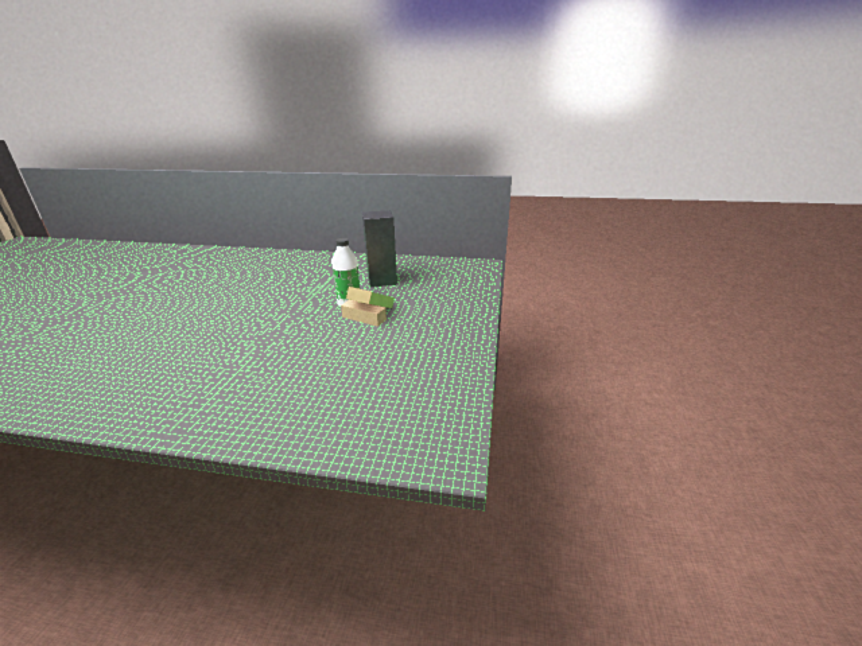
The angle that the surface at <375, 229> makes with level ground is 90°.
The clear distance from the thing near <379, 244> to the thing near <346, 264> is 7.1 cm.
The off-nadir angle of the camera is 61°.
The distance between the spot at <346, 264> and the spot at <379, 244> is 14.7 cm.
